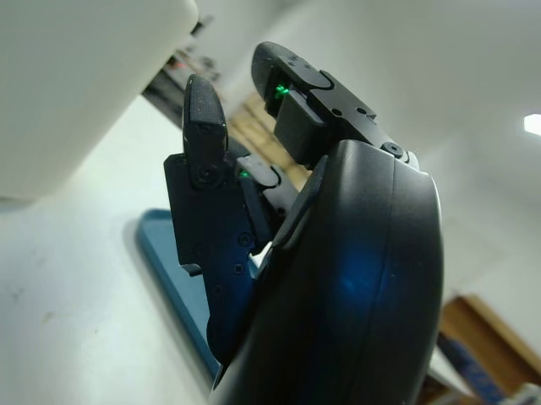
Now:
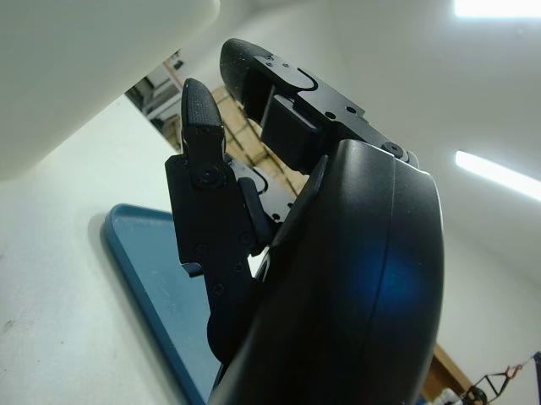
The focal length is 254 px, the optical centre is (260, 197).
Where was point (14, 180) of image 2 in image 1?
[54, 196]
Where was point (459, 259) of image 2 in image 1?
[540, 239]
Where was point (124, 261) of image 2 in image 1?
[154, 259]
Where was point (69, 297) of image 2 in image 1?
[104, 292]
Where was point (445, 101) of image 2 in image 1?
[502, 62]
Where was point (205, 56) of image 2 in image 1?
[235, 61]
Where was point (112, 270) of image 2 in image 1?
[144, 268]
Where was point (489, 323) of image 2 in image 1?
out of view
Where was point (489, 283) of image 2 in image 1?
out of view
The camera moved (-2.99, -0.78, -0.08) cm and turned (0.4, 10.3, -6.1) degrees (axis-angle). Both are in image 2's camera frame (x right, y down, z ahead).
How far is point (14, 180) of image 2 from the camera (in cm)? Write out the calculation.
Same point in image 1: (54, 196)
Lens distortion: small
With the camera's turn undone = (54, 196) rotated by (-0.4, -10.3, 6.1) degrees = (-34, 169)
Parallax in x = -34 − 14 = -48 px
Pixels from centre = -34 − 260 = -294 px
Depth = (focal length × move right − pixels from centre × move ahead) ÷ parallax = (254 × (-2.99) − (-294) × (-0.08)) ÷ (-48) = (-759.46 − 23.52) ÷ (-48) = -782.98 ÷ (-48) = 16.3 cm
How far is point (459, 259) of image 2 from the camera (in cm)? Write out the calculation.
Same point in image 1: (540, 239)
Lens distortion: too large to triangulate
Depth ≈ 319.1 cm
